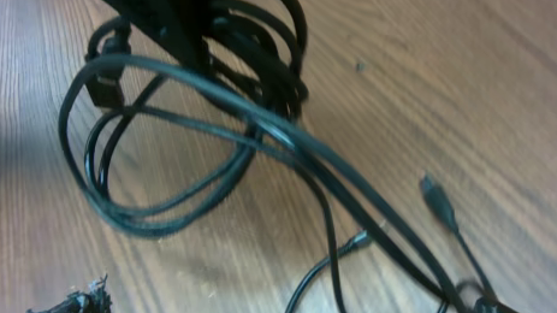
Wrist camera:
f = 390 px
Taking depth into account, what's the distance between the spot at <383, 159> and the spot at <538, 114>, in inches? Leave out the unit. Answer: 5.1
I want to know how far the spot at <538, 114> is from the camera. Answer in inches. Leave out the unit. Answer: 12.2
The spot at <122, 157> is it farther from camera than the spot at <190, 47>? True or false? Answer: true
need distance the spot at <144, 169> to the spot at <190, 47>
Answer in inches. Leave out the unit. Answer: 10.3
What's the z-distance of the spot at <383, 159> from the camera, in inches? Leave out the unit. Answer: 12.7
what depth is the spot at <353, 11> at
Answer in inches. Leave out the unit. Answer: 16.4
